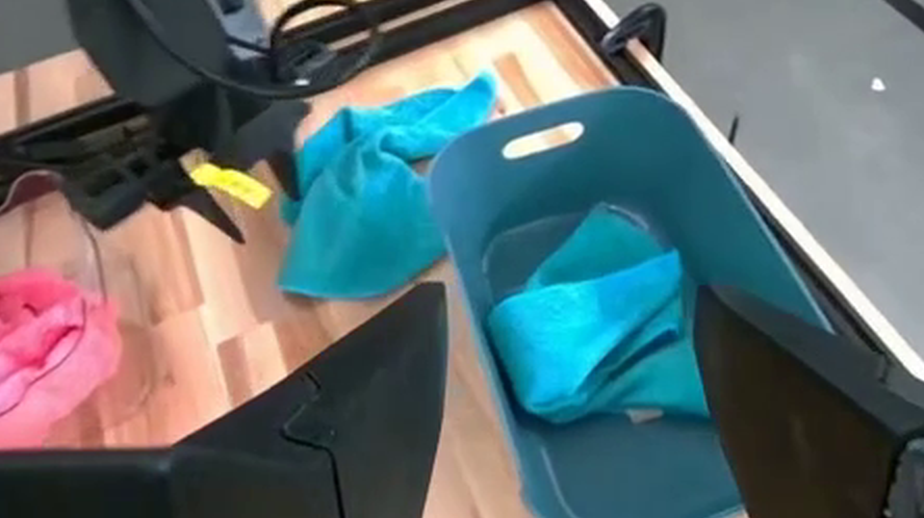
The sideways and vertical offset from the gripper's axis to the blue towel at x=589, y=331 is 3 centimeters to the right and 17 centimeters down.
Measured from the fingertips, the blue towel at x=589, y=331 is 32 centimeters away.
